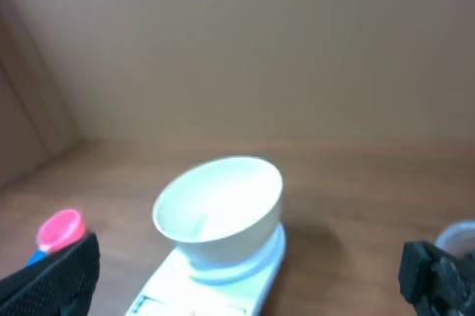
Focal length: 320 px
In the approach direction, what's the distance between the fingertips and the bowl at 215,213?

about 311 mm

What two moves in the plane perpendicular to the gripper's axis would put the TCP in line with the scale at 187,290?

left by 84 mm, down by 256 mm

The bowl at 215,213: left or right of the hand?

left

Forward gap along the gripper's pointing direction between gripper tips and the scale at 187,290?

about 200 mm

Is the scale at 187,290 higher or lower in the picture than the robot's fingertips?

lower

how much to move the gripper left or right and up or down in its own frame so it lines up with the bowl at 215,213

left by 61 mm, down by 227 mm

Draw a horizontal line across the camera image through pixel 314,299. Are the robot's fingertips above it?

yes

